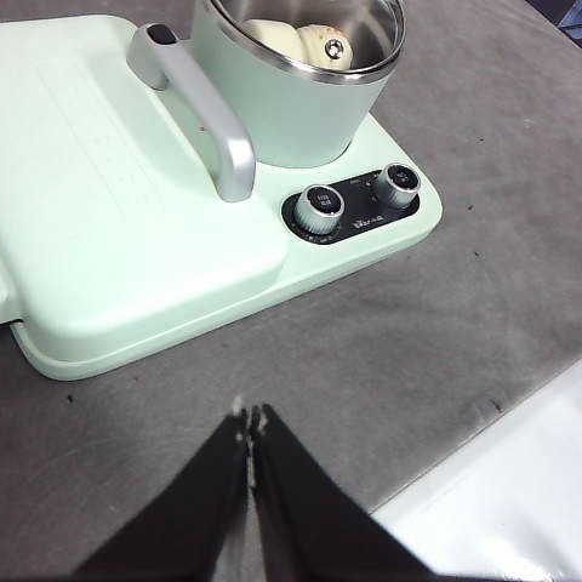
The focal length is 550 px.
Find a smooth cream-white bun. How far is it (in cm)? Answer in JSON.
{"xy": [275, 35], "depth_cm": 40.3}
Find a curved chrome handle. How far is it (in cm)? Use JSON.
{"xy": [163, 63], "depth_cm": 35.4}
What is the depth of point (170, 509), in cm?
8.1
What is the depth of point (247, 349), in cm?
39.9
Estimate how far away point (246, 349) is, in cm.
39.9
